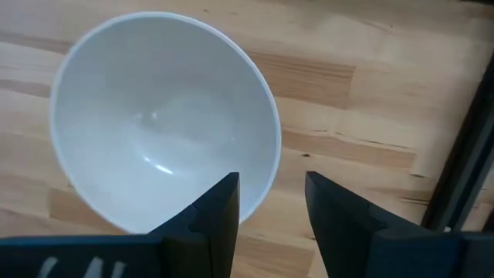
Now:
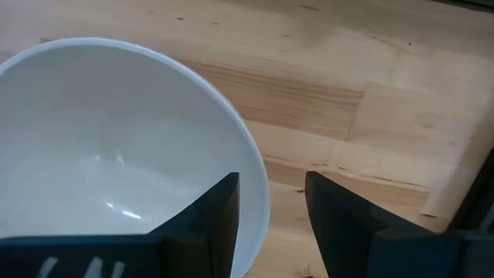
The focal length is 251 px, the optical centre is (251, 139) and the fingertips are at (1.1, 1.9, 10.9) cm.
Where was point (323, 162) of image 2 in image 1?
[324, 128]
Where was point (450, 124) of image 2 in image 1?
[432, 92]
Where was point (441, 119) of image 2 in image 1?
[424, 88]
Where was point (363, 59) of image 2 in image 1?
[353, 40]
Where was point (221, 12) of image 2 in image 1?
[239, 6]
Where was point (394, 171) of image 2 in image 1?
[384, 135]
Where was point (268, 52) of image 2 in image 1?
[276, 35]
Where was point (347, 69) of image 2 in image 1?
[341, 49]
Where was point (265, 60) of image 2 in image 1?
[274, 42]
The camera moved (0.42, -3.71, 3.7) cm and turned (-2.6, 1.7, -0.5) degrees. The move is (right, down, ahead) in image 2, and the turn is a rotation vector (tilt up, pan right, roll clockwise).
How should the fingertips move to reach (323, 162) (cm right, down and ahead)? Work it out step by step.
Same point in image 1: (324, 128)
Lens distortion: small
Corrected for the turn = (324, 128) rotated by (2.6, -1.7, 0.5) degrees = (316, 117)
Shift in y = 117 - 162 = -45 px
Pixels from centre = 117 - 139 = -22 px
Depth = (focal length * move down - pixels from centre * move ahead) / shift = (251 * (-3.71) - (-22) * 3.7) / (-45) = (-931.21 - (-81.4)) / (-45) = -849.81 / (-45) = 18.9 cm
Right of the camera = (x - centre x) * depth / focal length = (323 - 251) * 18.9 / 251 = 5.4 cm
Down from the camera = (y - centre y) * depth / focal length = (162 - 139) * 18.9 / 251 = 1.7 cm
From the fingertips = (right, down, depth) - fingertips = (5.4, 1.7, 18.9) - (1.1, 1.9, 10.9) = (4.3, -0.2, 8.0) cm
Between the fingers? no
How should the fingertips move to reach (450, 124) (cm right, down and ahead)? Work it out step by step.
Same point in image 1: (432, 92)
Lens distortion: small
Corrected for the turn = (432, 92) rotated by (2.6, -1.7, 0.5) degrees = (423, 83)
Shift in y = 83 - 124 = -41 px
Pixels from centre = 83 - 139 = -56 px
Depth = (focal length * move down - pixels from centre * move ahead) / shift = (251 * (-3.71) - (-56) * 3.7) / (-41) = (-931.21 - (-207.2)) / (-41) = -724.01 / (-41) = 17.7 cm
Right of the camera ~ 14.2 cm
Down from the camera ~ -1.1 cm
From the fingertips = (right, down, depth) - fingertips = (14.2, -1.1, 17.7) - (1.1, 1.9, 10.9) = (13.1, -3.0, 6.8) cm
Between the fingers? no
